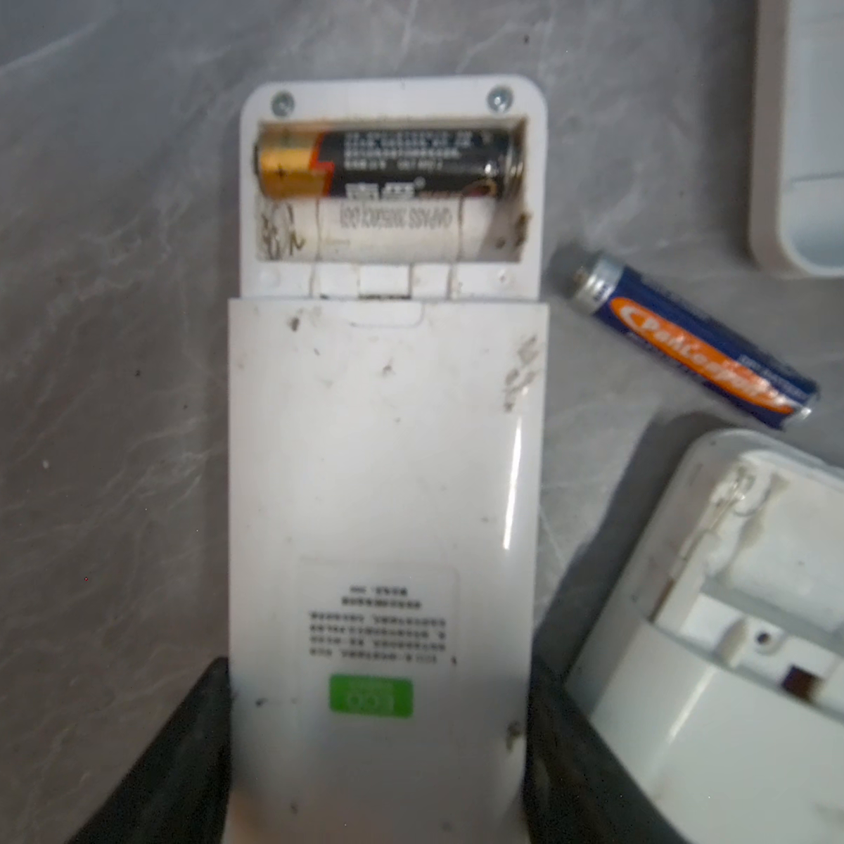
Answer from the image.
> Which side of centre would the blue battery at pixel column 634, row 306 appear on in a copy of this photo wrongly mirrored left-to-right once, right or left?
left
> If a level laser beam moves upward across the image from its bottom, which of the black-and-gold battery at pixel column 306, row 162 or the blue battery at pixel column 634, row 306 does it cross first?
the blue battery
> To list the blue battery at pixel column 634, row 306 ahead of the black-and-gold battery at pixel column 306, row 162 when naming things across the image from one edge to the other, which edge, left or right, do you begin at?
right
